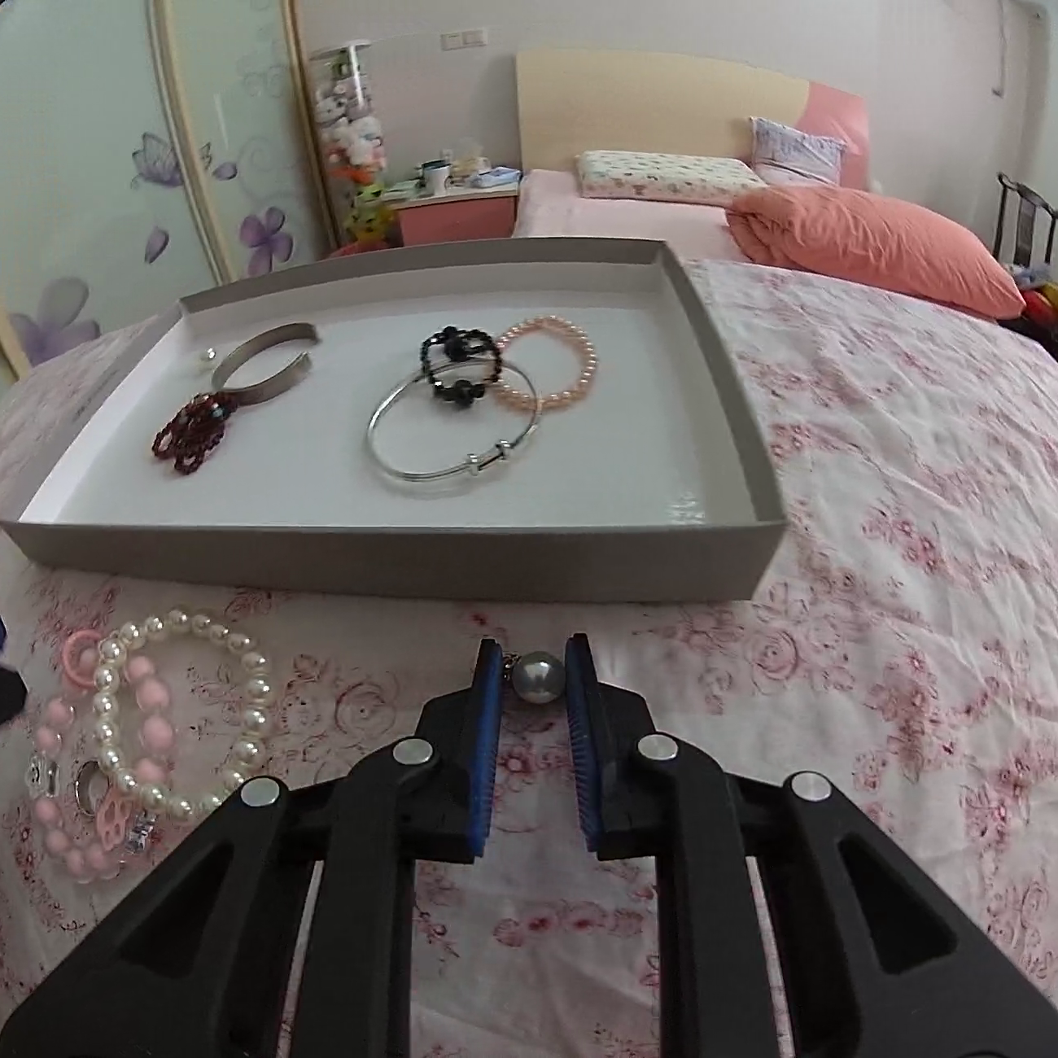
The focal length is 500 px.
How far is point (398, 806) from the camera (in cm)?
6.5
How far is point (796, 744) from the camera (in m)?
0.107
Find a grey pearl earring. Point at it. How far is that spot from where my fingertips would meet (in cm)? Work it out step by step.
Where the fingertips would meet: pixel (539, 667), depth ≈ 12.9 cm
Grey pearl earring: pixel (537, 677), depth ≈ 11.6 cm
Ahead = object depth - fingertip depth = 11.6 - 12.9 = -1.3 cm
Right of the fingertips ≈ -0.1 cm
Down from the fingertips ≈ -0.1 cm
Straight-line distance = √(ahead² + right² + down²) = √((-1.3)² + (-0.1)² + (-0.1)²) = 1.3 cm
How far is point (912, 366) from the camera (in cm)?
21.7
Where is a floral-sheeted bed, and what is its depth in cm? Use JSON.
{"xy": [901, 570], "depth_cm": 13.6}
